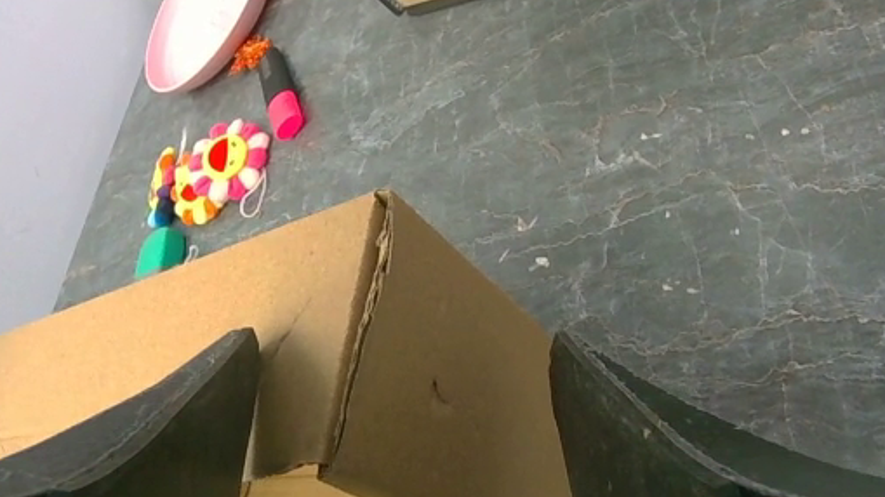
Q1. With sorted(objs, key=lambda o: -o.x), would the pink marker located at [282, 103] appear before or after a detection at the image's centre column? Return JSON.
A1. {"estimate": "after"}

Q2. Which way, right or left, should you tell someone standing behind the camera and facing the same way to turn so the pink marker located at [282, 103] is straight ahead? Return JSON.
A2. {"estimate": "left"}

